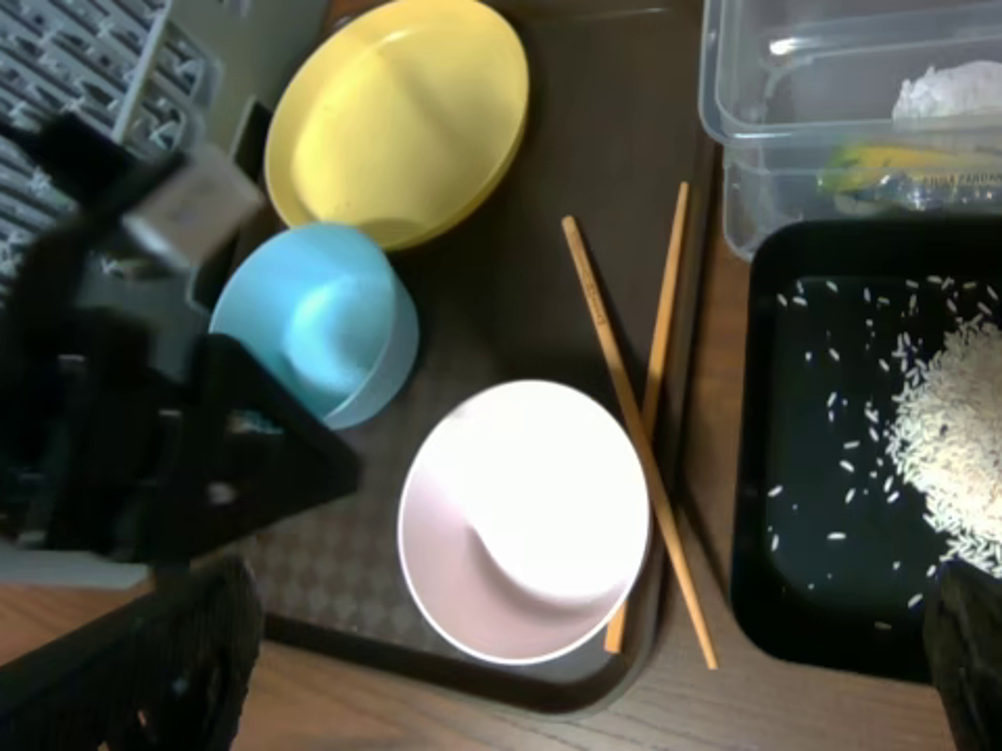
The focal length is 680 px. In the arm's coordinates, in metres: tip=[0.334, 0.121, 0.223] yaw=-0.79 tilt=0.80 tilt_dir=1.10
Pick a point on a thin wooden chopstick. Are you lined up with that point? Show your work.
Thin wooden chopstick: at (708, 656)
Going straight down, the gripper lands at: (732, 607)
Gap right in the image ≈ -0.014 m
Gap up in the image ≈ -0.021 m
Image right, in the arm's axes = (cos(yaw), sin(yaw)) = (cos(-0.79), sin(-0.79)) = (0.704, -0.710)
Image up, in the arm's axes = (-sin(yaw), cos(yaw)) = (0.710, 0.704)
Move = gap right · image right + gap up · image up = -0.014 · (0.704, -0.710) + (-0.021) · (0.710, 0.704) = (-0.025, -0.005) m
Goal = tip + move = (0.334, 0.121) + (-0.025, -0.005) = (0.309, 0.116) m
Length of the move = √((-0.025)² + (-0.005)²) = 0.025 m
Lined up (within 0.02 m)? 0.025 ≥ 0.02, so no
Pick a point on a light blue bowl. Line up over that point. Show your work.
Light blue bowl: at (314, 309)
Going straight down, the gripper lands at: (732, 607)
Gap right in the image ≈ -0.244 m
Gap up in the image ≈ 0.167 m
Image right, in the arm's axes = (cos(yaw), sin(yaw)) = (cos(-0.79), sin(-0.79)) = (0.704, -0.710)
Image up, in the arm's axes = (-sin(yaw), cos(yaw)) = (0.710, 0.704)
Move = gap right · image right + gap up · image up = -0.244 · (0.704, -0.710) + 0.167 · (0.710, 0.704) = (-0.053, 0.291) m
Goal = tip + move = (0.334, 0.121) + (-0.053, 0.291) = (0.281, 0.412) m
Length of the move = √((-0.053)² + 0.291²) = 0.296 m
Lined up before the move (within 0.02 m)? 0.296 ≥ 0.02, so no
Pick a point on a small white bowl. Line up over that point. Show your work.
Small white bowl: at (522, 530)
Going straight down, the gripper lands at: (732, 607)
Gap right in the image ≈ -0.103 m
Gap up in the image ≈ 0.033 m
Image right, in the arm's axes = (cos(yaw), sin(yaw)) = (cos(-0.79), sin(-0.79)) = (0.704, -0.710)
Image up, in the arm's axes = (-sin(yaw), cos(yaw)) = (0.710, 0.704)
Move = gap right · image right + gap up · image up = -0.103 · (0.704, -0.710) + 0.033 · (0.710, 0.704) = (-0.049, 0.096) m
Goal = tip + move = (0.334, 0.121) + (-0.049, 0.096) = (0.285, 0.217) m
Length of the move = √((-0.049)² + 0.096²) = 0.108 m
Lined up before the move (within 0.02 m)? 0.108 ≥ 0.02, so no
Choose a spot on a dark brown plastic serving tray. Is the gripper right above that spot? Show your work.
Dark brown plastic serving tray: at (616, 144)
Going straight down, the gripper lands at: (732, 607)
Gap right in the image ≈ -0.053 m
Gap up in the image ≈ 0.249 m
Image right, in the arm's axes = (cos(yaw), sin(yaw)) = (cos(-0.79), sin(-0.79)) = (0.704, -0.710)
Image up, in the arm's axes = (-sin(yaw), cos(yaw)) = (0.710, 0.704)
Move = gap right · image right + gap up · image up = -0.053 · (0.704, -0.710) + 0.249 · (0.710, 0.704) = (0.139, 0.213) m
Goal = tip + move = (0.334, 0.121) + (0.139, 0.213) = (0.473, 0.334) m
Length of the move = √(0.139² + 0.213²) = 0.254 m
Lined up (within 0.02 m)? 0.254 ≥ 0.02, so no
